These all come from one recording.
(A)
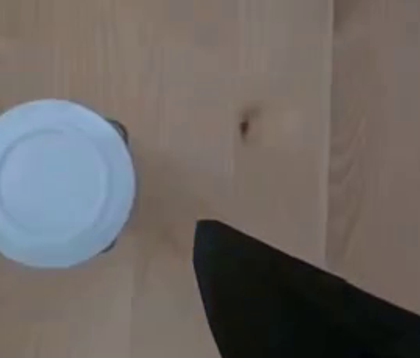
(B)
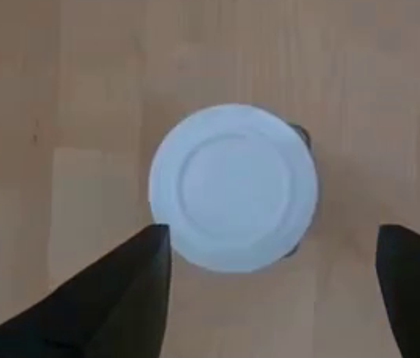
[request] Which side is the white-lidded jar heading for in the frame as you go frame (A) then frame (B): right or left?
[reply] Right
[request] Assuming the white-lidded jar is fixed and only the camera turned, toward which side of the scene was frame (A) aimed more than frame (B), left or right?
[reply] Right
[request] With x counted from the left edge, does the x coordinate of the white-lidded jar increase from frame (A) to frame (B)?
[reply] Yes
